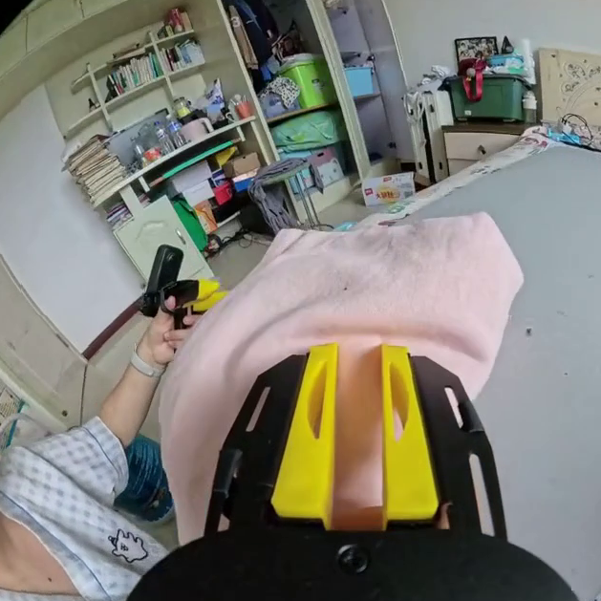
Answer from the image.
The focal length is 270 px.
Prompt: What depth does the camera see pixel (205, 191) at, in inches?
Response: About 89.6 in.

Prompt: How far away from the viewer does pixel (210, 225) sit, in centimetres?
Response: Its depth is about 239.8 cm.

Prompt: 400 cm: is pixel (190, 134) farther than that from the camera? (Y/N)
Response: N

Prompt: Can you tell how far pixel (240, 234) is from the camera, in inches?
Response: Somewhere near 105.7 in.

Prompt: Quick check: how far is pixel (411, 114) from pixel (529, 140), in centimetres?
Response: They're about 108.2 cm apart.

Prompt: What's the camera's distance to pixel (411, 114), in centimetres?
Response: I'd say 179.9 cm.

